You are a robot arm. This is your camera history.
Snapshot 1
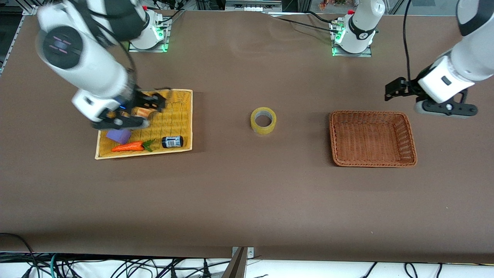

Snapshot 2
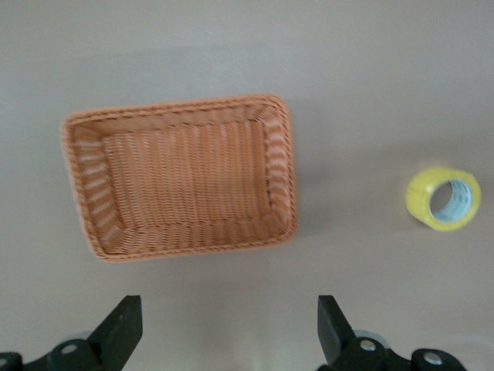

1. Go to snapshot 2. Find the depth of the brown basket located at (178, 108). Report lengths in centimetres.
About 44.2 centimetres.
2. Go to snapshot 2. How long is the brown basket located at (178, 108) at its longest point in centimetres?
About 34.0 centimetres.
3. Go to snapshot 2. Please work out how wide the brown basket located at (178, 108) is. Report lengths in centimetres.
About 24.0 centimetres.
